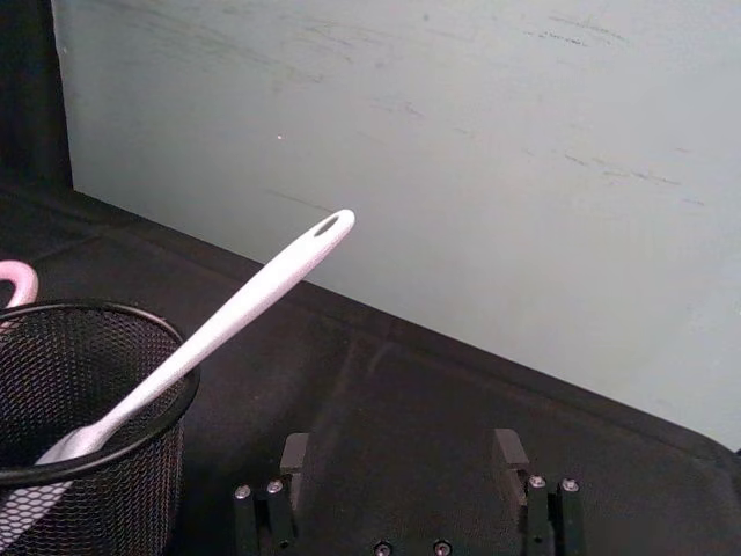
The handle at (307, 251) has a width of 1.2 cm.
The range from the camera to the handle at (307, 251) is 16.4 cm.
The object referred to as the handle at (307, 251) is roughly 13.3 cm long.
